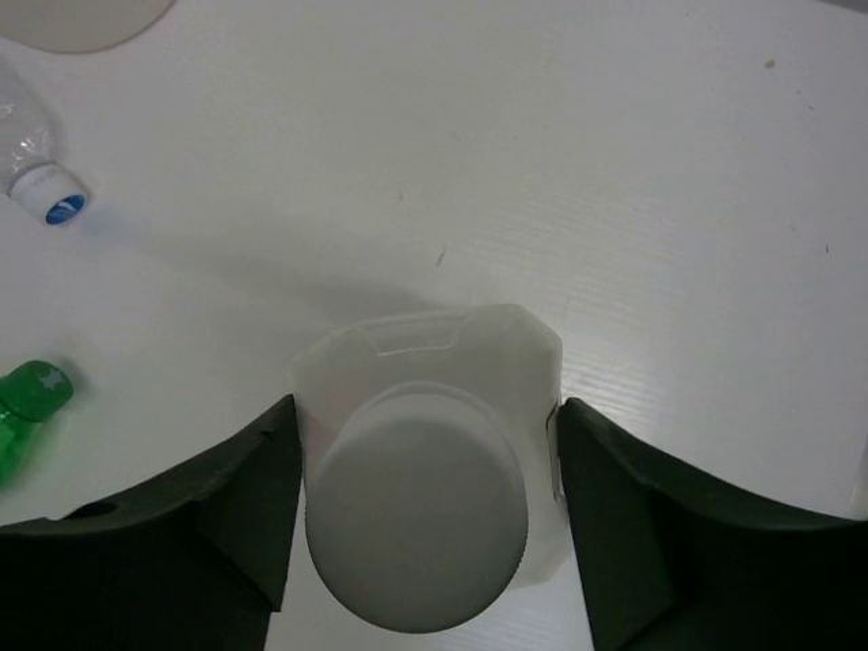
- For a person standing where the camera is and facing the same way, which hand, right or left, is nearer to the green bottle at (37,387)?
- left
- Looking through the wrist camera, on which side of the gripper would you not find the green bottle at (37,387): left or right?
- right
